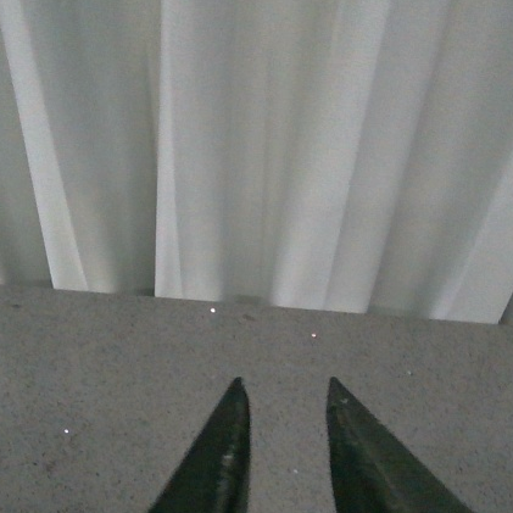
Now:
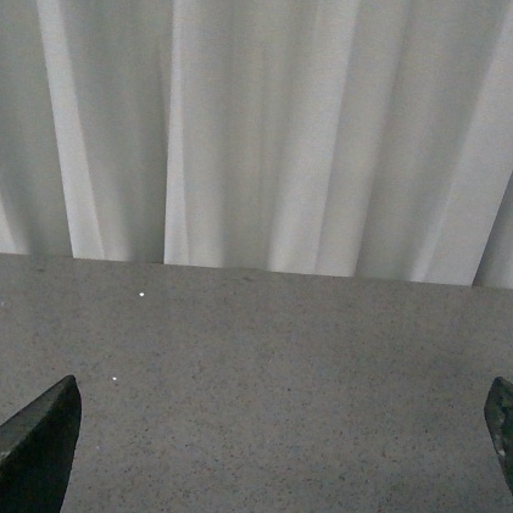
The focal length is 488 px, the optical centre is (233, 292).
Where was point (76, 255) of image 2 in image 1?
[56, 286]
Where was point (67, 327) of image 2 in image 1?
[41, 382]
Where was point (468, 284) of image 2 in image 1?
[495, 323]
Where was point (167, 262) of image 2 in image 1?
[158, 295]
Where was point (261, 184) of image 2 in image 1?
[264, 211]
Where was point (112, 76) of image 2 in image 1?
[91, 89]
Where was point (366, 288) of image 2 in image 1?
[381, 328]
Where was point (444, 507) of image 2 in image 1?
out of view
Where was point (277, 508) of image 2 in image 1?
out of view
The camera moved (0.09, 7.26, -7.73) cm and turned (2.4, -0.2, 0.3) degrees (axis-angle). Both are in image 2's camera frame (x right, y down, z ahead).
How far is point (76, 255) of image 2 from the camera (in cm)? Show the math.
Same point in image 1: (56, 286)
Lens distortion: small
Corrected for the turn = (56, 286) rotated by (-2.4, 0.2, -0.3) degrees = (58, 307)
Shift in y = 307 - 255 = 52 px
Pixels from centre = 307 - 292 = 15 px
Depth = (focal length * move down - pixels from centre * move ahead) / shift = (488 * 7.26 - 15 * (-7.73)) / 52 = (3542.88 - (-115.95)) / 52 = 3658.83 / 52 = 70.4 cm
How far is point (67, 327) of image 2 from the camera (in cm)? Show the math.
Same point in image 1: (41, 382)
Lens distortion: small
Corrected for the turn = (41, 382) rotated by (-2.4, 0.2, -0.3) degrees = (42, 404)
Shift in y = 404 - 327 = 77 px
Pixels from centre = 404 - 292 = 112 px
Depth = (focal length * move down - pixels from centre * move ahead) / shift = (488 * 7.26 - 112 * (-7.73)) / 77 = (3542.88 - (-865.76)) / 77 = 4408.64 / 77 = 57.3 cm
